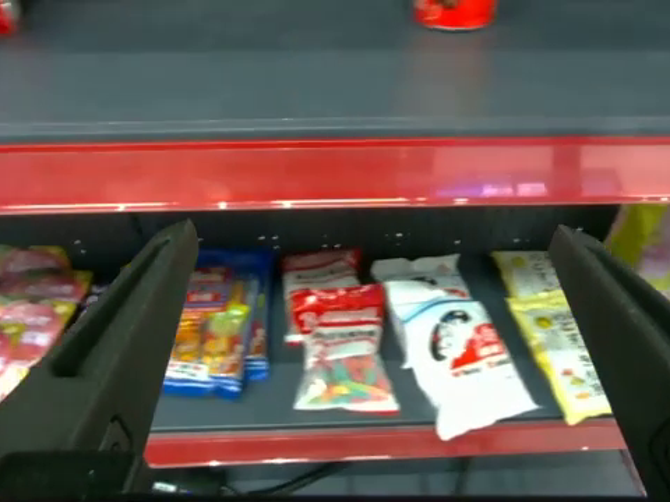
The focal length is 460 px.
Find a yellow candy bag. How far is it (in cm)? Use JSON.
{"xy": [543, 314], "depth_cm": 61.8}
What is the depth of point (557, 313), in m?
0.621
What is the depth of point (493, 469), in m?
0.834
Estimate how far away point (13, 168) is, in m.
0.255
